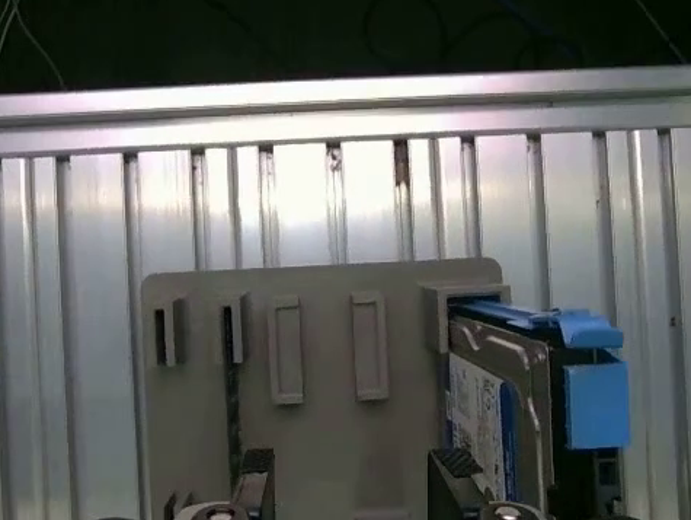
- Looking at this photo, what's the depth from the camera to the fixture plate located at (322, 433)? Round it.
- Around 13in.
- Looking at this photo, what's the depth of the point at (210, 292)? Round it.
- Around 13in.
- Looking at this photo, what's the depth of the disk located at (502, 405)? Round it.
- Around 9in.
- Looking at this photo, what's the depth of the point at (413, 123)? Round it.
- Around 14in.
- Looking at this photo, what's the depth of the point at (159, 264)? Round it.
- Around 13in.
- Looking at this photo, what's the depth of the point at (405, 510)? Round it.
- Around 13in.
